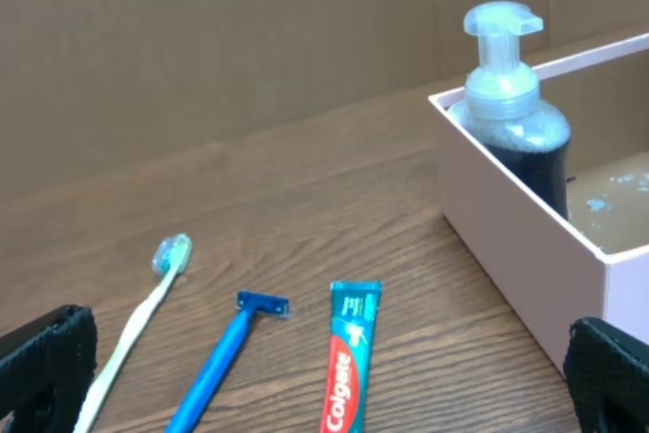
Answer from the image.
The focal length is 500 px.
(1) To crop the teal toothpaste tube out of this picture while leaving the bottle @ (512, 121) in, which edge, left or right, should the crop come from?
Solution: left
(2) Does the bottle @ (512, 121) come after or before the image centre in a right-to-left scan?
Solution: before
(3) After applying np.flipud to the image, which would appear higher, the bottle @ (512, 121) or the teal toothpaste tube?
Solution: the teal toothpaste tube
